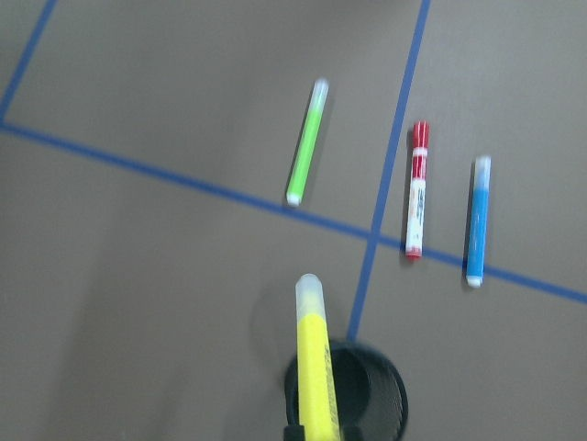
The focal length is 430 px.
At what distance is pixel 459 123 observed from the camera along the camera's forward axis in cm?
47.3

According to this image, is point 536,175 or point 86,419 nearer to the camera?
point 86,419

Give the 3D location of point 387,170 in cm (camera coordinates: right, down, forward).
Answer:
(10.0, -5.6, 45.6)

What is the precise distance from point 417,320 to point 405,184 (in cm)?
14.1

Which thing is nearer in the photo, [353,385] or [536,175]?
[353,385]

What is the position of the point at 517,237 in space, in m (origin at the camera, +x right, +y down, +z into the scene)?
(0.237, 0.016, 0.451)

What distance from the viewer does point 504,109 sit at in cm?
48.0

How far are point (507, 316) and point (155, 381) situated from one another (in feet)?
1.154

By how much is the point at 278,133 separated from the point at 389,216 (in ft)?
0.480

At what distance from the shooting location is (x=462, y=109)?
1.563ft

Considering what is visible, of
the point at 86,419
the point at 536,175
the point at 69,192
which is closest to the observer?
the point at 86,419

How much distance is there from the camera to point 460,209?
1.486 ft

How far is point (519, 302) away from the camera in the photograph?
437mm

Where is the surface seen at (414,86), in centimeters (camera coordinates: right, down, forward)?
(13.5, -15.2, 47.7)

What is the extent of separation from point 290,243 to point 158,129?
18.2 cm

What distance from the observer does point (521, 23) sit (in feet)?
1.653

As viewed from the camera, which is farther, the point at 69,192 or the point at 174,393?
the point at 69,192

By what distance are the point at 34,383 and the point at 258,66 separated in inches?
15.11

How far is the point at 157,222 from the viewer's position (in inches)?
16.75

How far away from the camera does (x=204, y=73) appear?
1.516ft

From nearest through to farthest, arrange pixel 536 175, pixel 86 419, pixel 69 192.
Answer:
pixel 86 419 → pixel 69 192 → pixel 536 175

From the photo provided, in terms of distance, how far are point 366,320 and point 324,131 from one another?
0.662ft

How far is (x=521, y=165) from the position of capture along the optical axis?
468 mm
